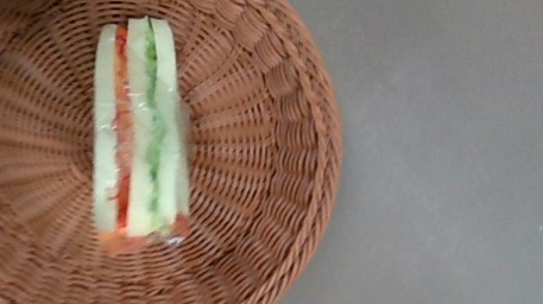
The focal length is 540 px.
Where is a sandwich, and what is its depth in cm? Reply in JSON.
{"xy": [140, 140], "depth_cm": 30.1}
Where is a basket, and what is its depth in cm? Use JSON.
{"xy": [4, 24], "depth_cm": 36.6}
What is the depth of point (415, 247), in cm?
41.1
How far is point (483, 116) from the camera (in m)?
0.381
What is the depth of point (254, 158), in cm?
38.5
